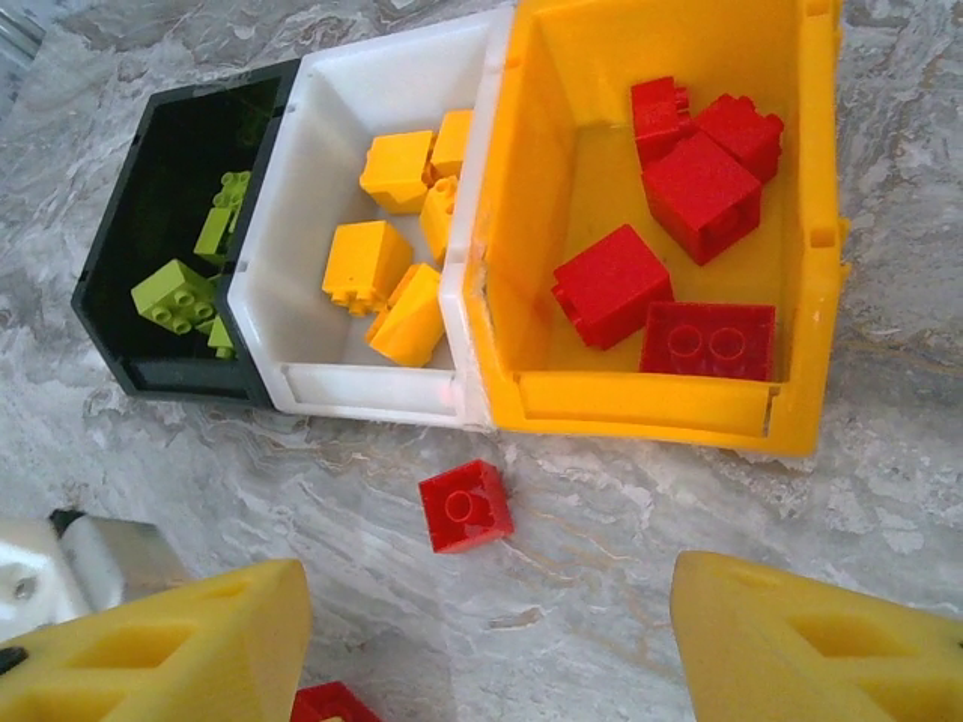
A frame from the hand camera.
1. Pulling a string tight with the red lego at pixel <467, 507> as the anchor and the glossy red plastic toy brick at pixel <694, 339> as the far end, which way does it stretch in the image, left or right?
right
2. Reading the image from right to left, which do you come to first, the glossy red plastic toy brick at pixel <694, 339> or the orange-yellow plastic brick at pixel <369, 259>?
the glossy red plastic toy brick
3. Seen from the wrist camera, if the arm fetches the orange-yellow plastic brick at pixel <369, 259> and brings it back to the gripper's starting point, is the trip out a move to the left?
yes
